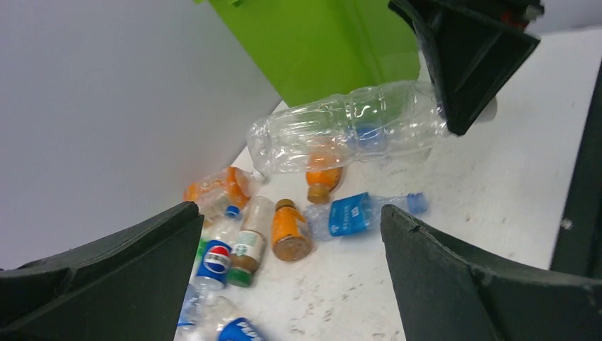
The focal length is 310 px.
### Report the longest visible dimension of the orange bottle near (291, 241). Measure in mm. Tell me briefly.
It's about 114 mm long.

### Width across the orange bottle near (291, 241), please. Measure in mm. Tell me briefly.
Just about 63 mm.

### Report the depth value at the orange bottle near (291, 241). Measure in mm. Tell me briefly.
503 mm.

### what depth is the Pepsi bottle near (214, 266) at
Measure in mm. Tell me briefly.
It's 555 mm away.

